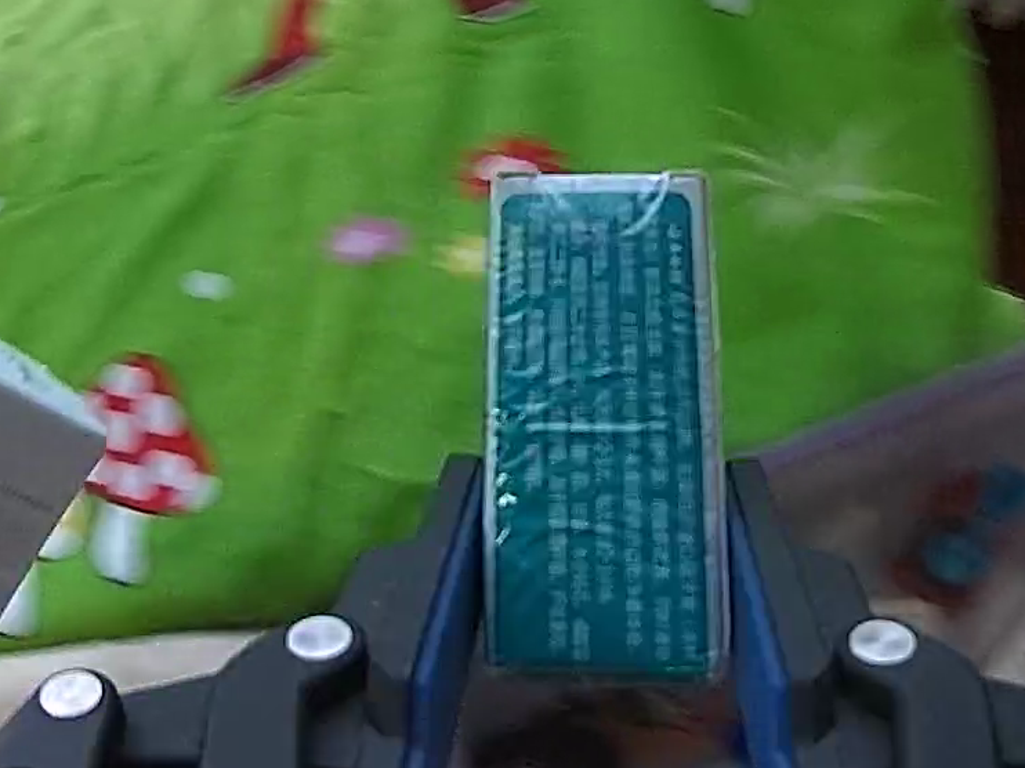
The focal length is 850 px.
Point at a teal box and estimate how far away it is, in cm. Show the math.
Position in the image: (604, 442)
Opposite edges: (488, 426), (717, 426)
Apparent size = 717 - 488 = 229 px
Physical size ≈ 2.9 cm
Depth = focal length * physical size / apparent size = 850 * 2.9 / 229 = 10.8 cm
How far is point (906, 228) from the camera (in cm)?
25.3
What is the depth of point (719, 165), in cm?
26.2
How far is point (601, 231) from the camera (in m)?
0.117
